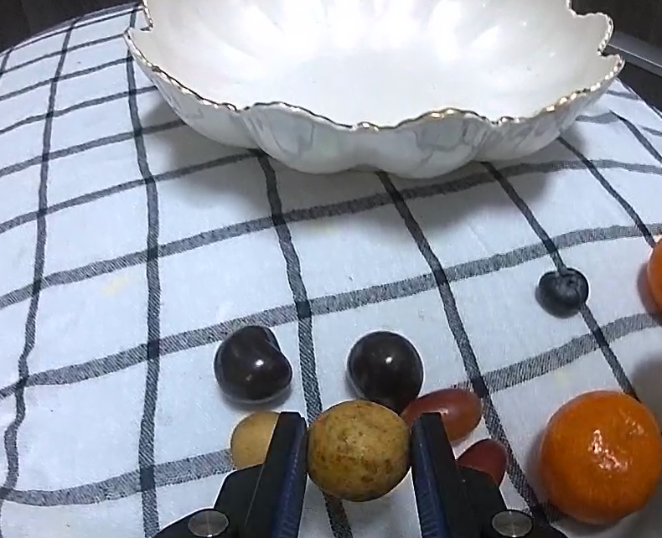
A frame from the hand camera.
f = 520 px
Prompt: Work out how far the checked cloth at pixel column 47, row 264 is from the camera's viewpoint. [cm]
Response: about 22.5 cm

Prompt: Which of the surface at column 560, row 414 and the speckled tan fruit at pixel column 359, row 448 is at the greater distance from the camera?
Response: the surface at column 560, row 414

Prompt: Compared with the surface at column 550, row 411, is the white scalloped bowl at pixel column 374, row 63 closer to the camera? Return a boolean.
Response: false

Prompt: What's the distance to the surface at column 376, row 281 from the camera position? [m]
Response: about 0.218 m

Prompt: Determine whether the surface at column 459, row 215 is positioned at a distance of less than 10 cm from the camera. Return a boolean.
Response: false

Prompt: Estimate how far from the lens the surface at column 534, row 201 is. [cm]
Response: about 25.0 cm

